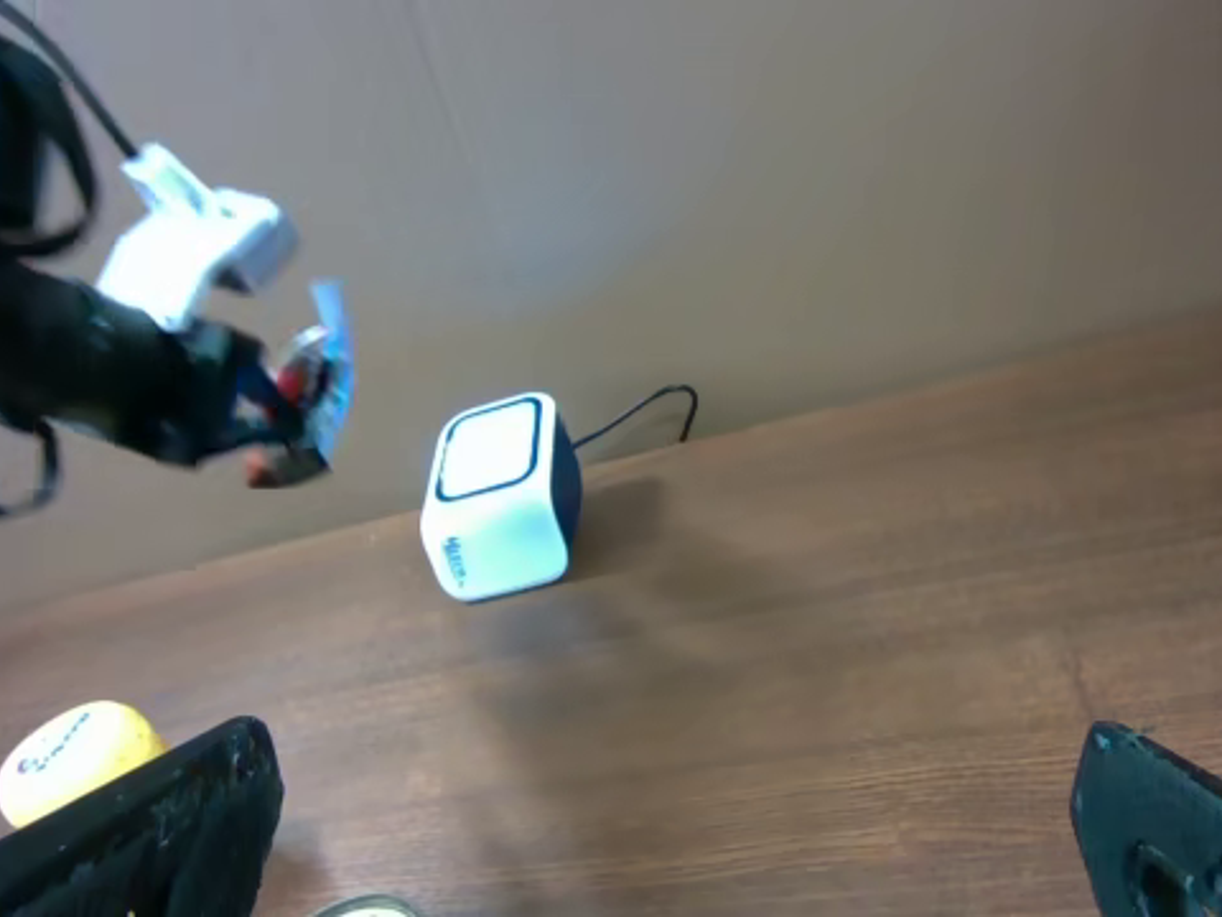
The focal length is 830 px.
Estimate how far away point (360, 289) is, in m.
0.633
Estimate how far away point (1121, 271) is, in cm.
57.3
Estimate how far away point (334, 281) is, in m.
0.632
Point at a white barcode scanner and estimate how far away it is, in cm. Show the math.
Location: (507, 475)
Edge pixels: (422, 521), (579, 476)
Size in pixels = √((579 − 422)² + (521 − 476)²) = 163 px
True size ≈ 10.4 cm
Distance = focal length × true size / size in pixels = 830 × 10.4 / 163 = 53.0 cm
